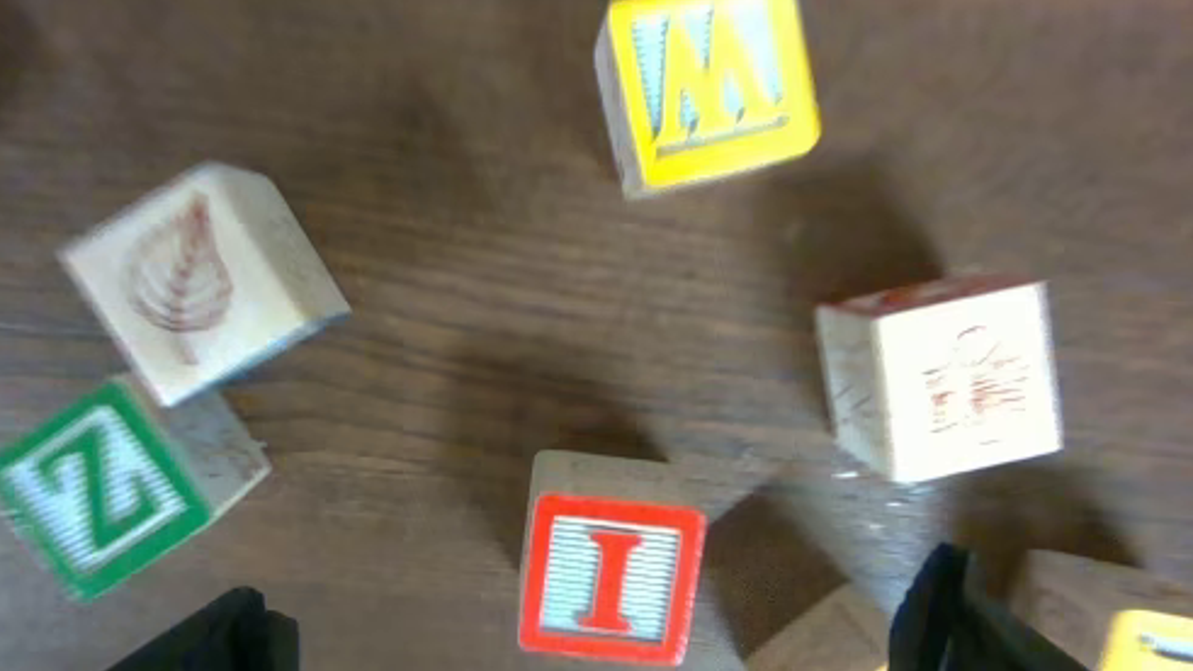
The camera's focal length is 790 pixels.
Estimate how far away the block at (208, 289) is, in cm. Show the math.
True span ≈ 3.3 cm
Edge pixels: (150, 193), (254, 363)
Span in the image = √((254 − 150)² + (363 − 193)²) = 199 px
Distance = focal length × true span ÷ span in the image = 790 × 3.3 ÷ 199 = 13.1 cm
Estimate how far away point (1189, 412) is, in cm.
17.0
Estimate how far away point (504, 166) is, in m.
0.16
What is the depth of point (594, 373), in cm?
16.6
